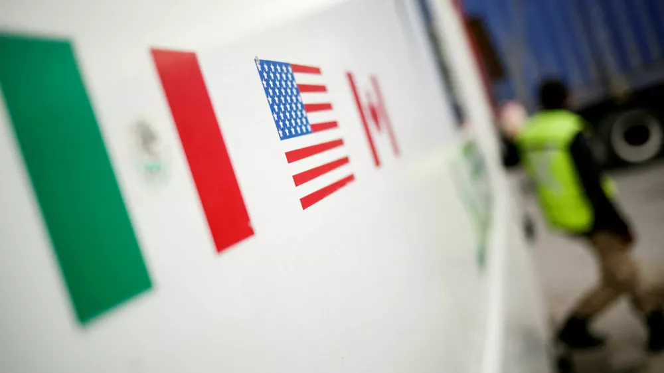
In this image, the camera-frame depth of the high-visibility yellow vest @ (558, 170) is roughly 352.3 cm.
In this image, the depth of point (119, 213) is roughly 122.3 cm.
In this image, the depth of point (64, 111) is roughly 119.8 cm.
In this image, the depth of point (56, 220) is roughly 117.7 cm.
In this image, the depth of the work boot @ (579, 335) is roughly 382.2 cm.
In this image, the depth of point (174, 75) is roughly 133.9 cm.
